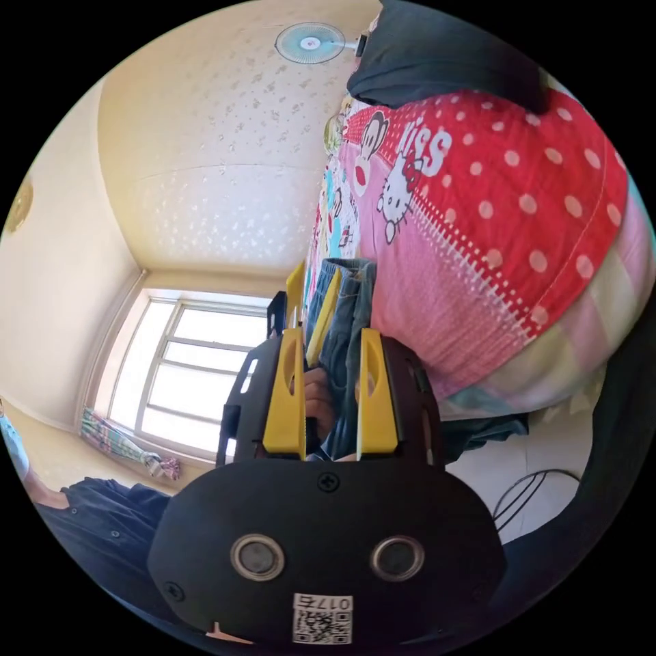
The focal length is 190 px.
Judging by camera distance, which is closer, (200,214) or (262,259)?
(200,214)

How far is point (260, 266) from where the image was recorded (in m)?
1.72

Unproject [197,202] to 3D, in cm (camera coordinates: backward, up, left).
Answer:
(-110.1, 105.5, 100.3)

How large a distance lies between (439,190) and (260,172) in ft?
4.77

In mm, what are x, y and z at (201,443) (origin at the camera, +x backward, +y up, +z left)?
(-1214, -854, 983)

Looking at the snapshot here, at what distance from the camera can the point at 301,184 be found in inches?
41.95

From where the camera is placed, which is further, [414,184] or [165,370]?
[165,370]

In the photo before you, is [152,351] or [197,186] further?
[152,351]

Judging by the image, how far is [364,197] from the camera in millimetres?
222

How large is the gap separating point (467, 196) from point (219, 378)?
1829mm

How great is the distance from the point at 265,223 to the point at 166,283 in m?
1.33

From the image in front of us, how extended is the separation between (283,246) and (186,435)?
1.80 meters

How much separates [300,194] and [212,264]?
1134mm

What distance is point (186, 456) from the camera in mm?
1026

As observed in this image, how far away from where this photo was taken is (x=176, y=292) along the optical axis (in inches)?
65.45

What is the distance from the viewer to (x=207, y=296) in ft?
5.71

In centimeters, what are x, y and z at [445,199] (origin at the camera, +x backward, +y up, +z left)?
(-6.9, 6.7, -6.0)

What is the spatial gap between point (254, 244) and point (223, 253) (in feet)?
1.11

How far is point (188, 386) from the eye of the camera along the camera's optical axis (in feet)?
4.66

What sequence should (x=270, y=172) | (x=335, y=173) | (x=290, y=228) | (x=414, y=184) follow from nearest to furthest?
1. (x=414, y=184)
2. (x=335, y=173)
3. (x=270, y=172)
4. (x=290, y=228)

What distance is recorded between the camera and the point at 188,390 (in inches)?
55.33

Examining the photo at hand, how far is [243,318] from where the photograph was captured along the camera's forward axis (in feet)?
6.14

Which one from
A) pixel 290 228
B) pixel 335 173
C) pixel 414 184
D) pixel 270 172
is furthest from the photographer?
pixel 290 228
